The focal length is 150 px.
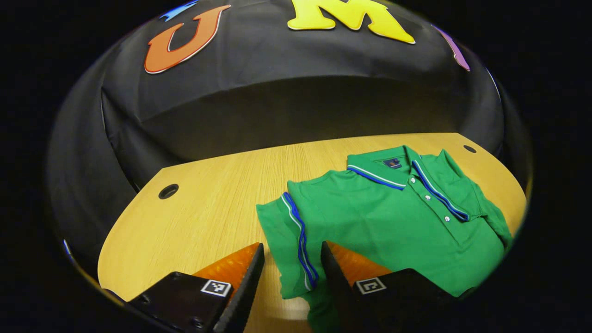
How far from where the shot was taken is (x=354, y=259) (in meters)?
0.091

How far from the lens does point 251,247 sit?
0.384ft

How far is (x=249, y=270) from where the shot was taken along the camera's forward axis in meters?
0.080

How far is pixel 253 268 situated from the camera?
0.281ft

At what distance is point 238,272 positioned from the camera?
75 millimetres
